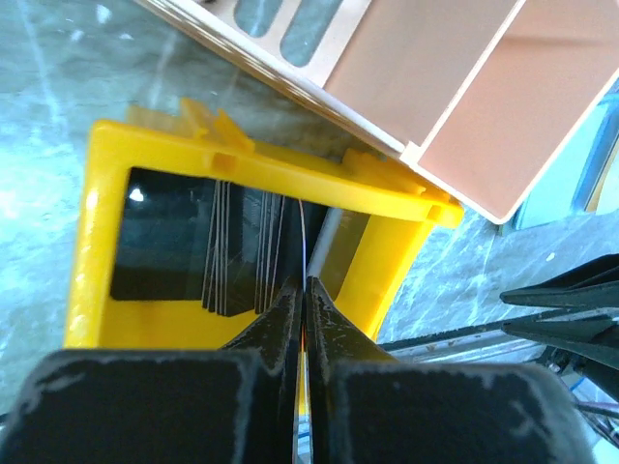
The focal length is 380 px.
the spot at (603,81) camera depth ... 14.1 centimeters
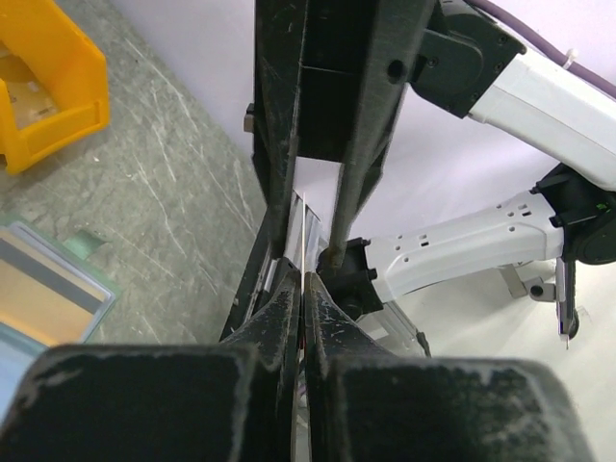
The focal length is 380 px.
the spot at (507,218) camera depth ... 38.3 centimeters
